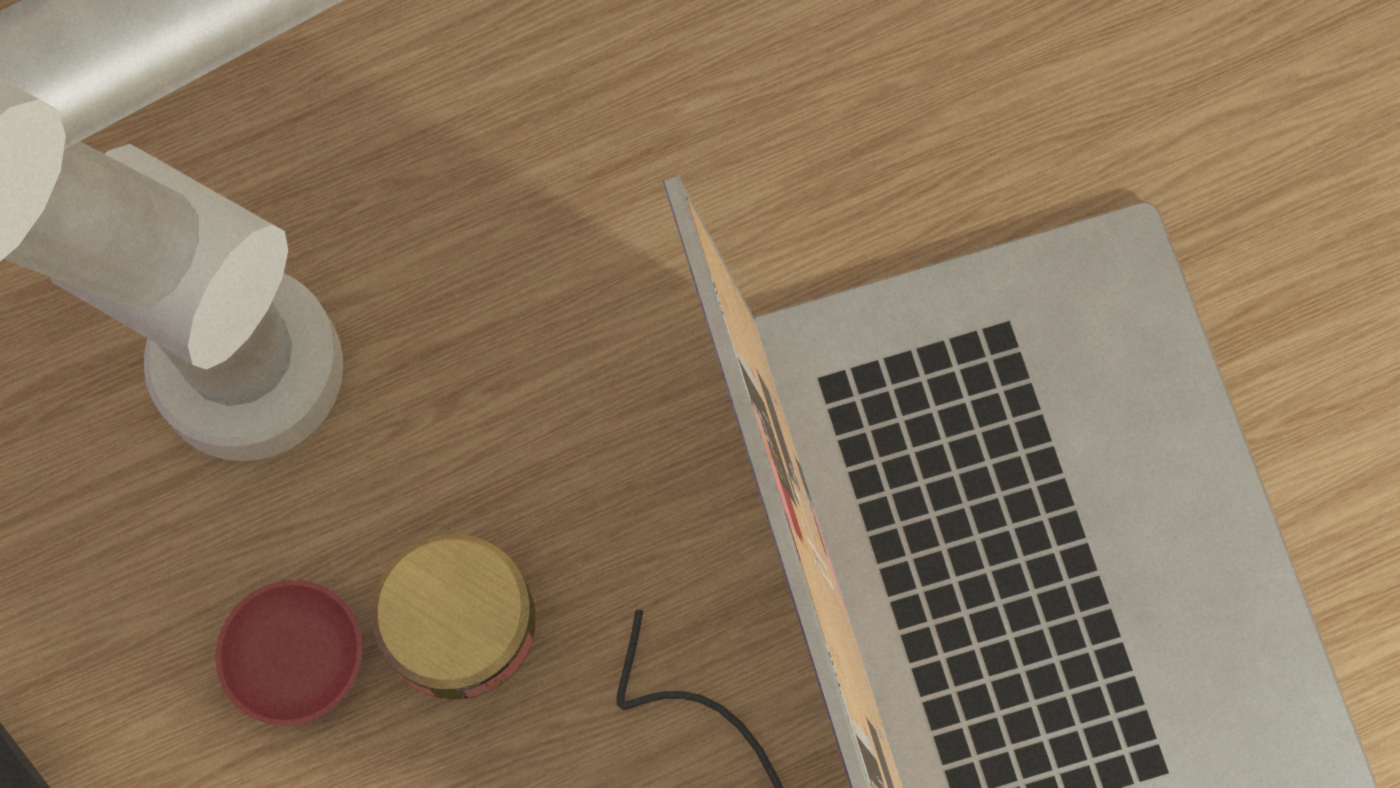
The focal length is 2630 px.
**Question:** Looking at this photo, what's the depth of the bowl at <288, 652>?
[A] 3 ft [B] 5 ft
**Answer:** B

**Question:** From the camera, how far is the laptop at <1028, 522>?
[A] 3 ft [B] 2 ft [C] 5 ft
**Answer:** C

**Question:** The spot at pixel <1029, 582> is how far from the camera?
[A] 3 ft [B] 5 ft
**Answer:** B

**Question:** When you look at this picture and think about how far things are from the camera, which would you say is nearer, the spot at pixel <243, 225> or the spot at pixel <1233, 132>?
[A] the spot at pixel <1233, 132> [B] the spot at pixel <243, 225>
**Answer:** B

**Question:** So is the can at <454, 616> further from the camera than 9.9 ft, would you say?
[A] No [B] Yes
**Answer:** A

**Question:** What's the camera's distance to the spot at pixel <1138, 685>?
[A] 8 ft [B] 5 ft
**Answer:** B

